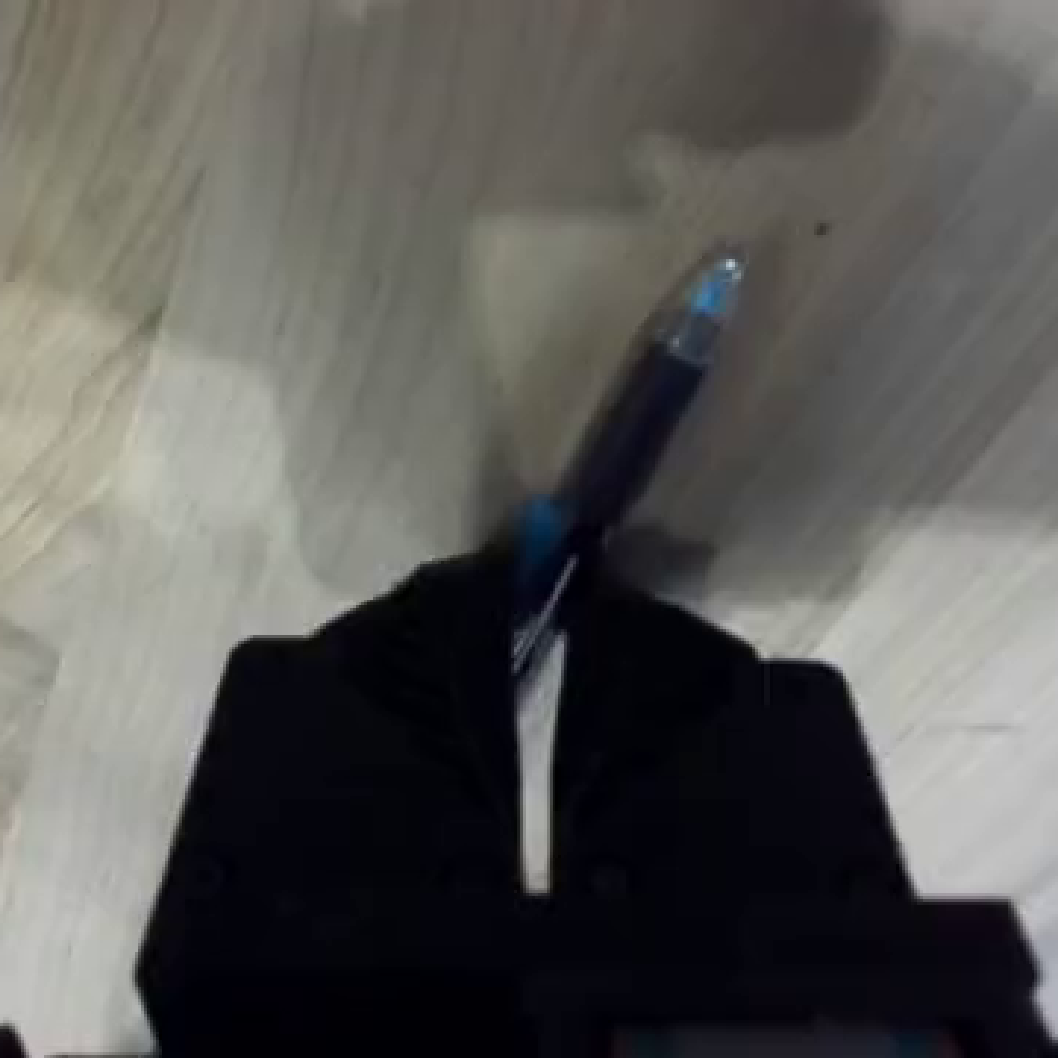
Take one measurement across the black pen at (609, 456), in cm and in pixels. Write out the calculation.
Real size ~ 1.4 cm
Edges: (582, 440), (650, 481)
Size in pixels = sqrt((650 - 582)**2 + (481 - 440)**2) = 79 px
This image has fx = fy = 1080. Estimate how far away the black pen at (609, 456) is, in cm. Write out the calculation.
Distance = focal length * real size / size in pixels = 1080 * 1.4 / 79 = 19.1 cm
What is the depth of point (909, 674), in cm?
21.5
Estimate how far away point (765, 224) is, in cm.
16.2
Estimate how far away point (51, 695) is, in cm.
22.9
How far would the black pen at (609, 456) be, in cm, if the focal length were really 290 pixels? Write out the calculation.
Distance = focal length * real size / size in pixels = 290 * 1.4 / 79 = 5.1 cm
